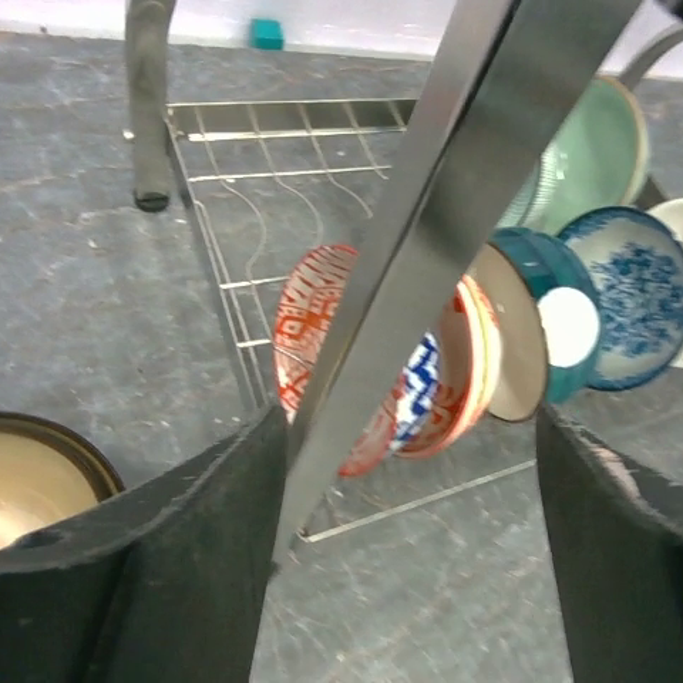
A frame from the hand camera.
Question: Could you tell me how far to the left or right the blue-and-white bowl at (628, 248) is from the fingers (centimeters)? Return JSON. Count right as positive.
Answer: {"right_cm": 13.3}

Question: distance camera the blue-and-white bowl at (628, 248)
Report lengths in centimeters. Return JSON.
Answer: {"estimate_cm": 37.8}

